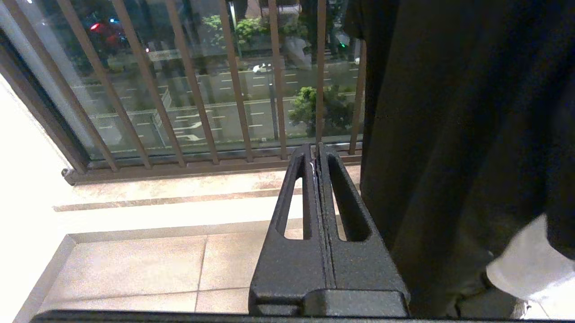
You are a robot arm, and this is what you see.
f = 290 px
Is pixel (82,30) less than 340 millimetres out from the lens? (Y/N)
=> N.
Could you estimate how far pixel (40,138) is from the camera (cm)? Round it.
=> 96 centimetres.
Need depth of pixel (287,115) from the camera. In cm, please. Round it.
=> 99 centimetres.
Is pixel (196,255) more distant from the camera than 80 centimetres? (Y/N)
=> Y.
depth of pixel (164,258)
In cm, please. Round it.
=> 115 centimetres.
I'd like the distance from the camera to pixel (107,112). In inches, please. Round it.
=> 37 inches.
